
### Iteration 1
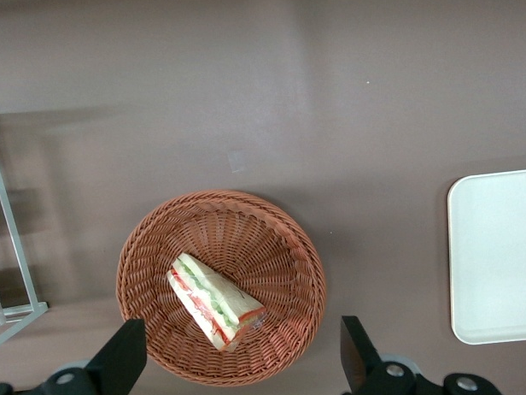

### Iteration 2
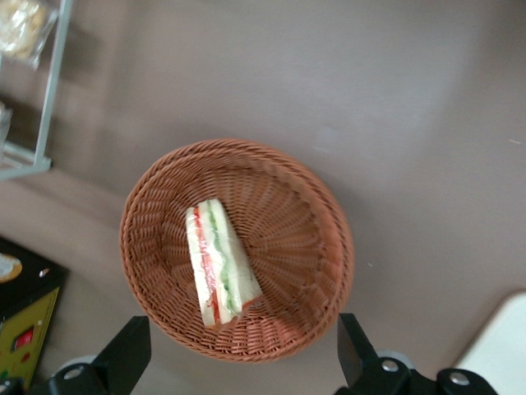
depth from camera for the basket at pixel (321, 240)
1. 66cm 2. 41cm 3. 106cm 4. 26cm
2
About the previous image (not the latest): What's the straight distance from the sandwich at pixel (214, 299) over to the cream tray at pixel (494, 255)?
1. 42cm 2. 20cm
1
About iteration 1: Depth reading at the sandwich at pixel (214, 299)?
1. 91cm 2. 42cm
2
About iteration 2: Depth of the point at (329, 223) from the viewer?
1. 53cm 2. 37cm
2
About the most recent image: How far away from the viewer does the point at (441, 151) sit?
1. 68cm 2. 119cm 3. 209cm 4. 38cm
4
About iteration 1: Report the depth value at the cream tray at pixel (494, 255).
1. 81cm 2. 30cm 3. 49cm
3
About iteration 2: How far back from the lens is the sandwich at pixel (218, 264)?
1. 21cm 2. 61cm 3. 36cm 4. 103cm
3
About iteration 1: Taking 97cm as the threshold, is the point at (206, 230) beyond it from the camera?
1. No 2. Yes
1
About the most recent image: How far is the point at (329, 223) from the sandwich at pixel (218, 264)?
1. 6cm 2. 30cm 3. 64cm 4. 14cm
4
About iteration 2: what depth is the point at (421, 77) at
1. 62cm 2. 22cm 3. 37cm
3
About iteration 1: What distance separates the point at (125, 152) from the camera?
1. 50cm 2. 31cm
1
